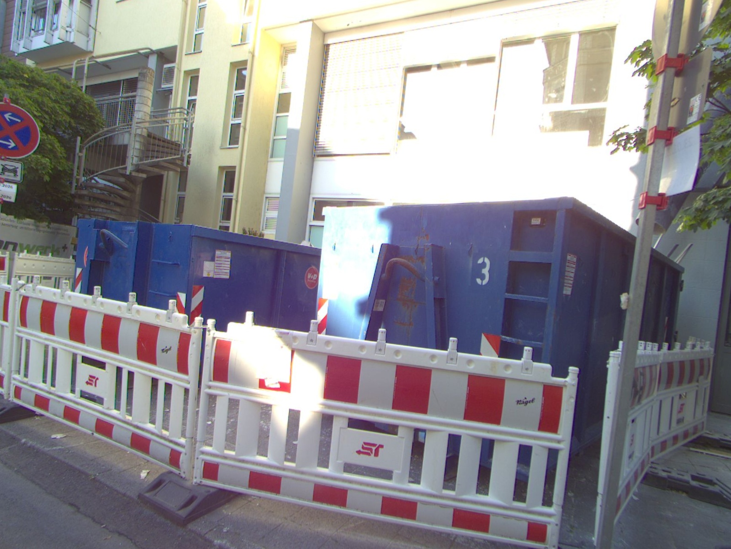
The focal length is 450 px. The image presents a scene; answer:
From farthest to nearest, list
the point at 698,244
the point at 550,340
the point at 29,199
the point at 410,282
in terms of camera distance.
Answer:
the point at 29,199 > the point at 698,244 > the point at 410,282 > the point at 550,340

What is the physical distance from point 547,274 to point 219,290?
3.22 meters

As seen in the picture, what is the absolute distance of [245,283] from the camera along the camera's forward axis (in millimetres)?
5081

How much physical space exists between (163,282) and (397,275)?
8.16ft

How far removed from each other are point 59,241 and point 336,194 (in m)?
7.37

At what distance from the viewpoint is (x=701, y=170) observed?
162cm

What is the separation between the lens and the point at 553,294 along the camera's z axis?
313cm

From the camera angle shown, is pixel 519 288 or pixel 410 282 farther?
pixel 410 282

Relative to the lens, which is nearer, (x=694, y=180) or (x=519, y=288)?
(x=694, y=180)

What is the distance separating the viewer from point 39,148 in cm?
518

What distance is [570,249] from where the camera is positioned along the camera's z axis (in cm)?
322

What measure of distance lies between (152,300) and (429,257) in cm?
303

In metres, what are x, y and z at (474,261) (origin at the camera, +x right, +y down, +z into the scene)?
(0.84, -0.10, 3.53)

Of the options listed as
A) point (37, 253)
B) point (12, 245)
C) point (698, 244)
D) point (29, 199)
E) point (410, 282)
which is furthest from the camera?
point (29, 199)

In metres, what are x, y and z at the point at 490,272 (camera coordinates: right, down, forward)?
(0.94, -0.01, 3.44)

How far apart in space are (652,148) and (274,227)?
11767 millimetres

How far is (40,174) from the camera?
360 inches

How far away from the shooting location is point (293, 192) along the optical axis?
11700 mm

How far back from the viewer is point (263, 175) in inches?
510

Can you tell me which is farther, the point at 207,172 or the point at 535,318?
the point at 207,172

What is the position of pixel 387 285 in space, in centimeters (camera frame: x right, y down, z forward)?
(19, 10, 397)

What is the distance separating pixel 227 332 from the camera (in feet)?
16.2

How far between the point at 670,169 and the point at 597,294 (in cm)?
229
